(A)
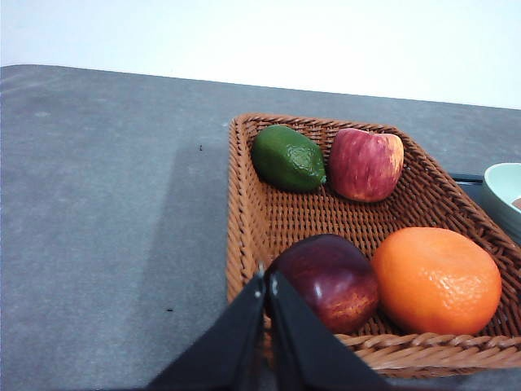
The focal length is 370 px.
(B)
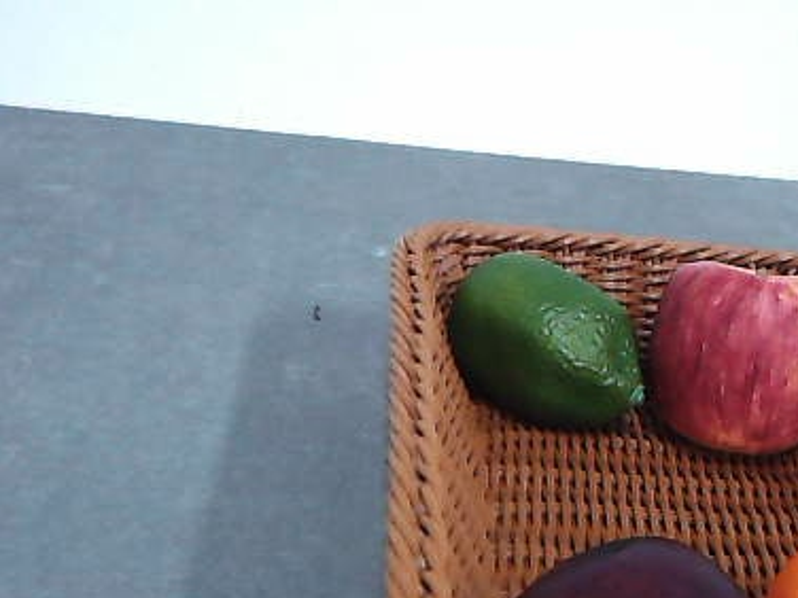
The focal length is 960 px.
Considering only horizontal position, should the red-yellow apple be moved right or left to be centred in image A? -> left
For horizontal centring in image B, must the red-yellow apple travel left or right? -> left
